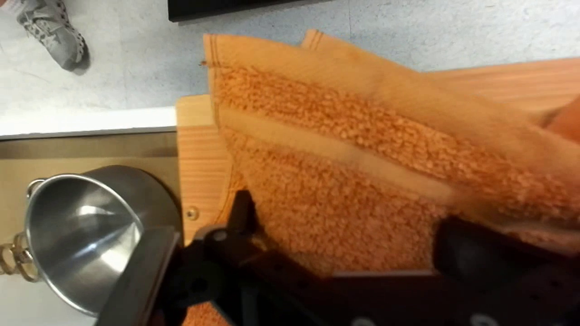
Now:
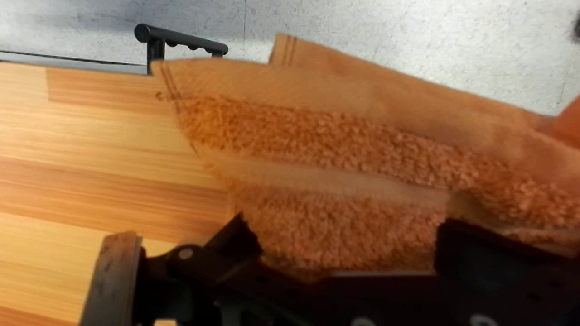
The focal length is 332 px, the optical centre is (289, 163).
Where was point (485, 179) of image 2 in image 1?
moved
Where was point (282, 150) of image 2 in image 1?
moved
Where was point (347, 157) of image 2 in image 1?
moved
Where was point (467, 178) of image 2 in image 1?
moved
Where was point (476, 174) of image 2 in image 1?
moved
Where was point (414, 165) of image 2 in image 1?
moved
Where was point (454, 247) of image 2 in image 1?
moved
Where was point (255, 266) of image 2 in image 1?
on the gripper
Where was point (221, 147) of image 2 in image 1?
moved
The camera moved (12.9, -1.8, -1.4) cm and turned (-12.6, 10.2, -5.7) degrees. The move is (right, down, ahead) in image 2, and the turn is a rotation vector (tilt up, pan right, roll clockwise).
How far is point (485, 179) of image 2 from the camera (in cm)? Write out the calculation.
In image 1: it moved, so can't triangulate
Depth by eye ≈ 11.4 cm
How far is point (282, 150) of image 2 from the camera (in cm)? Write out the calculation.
In image 1: it moved, so can't triangulate
Depth by eye ≈ 12.0 cm
